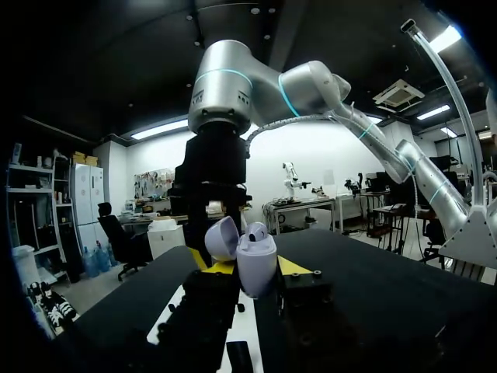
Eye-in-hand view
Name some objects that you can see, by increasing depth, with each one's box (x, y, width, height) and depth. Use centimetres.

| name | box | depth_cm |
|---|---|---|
| white bin | [148, 219, 37, 41] | 184.7 |
| tool pegboard | [134, 169, 41, 30] | 292.6 |

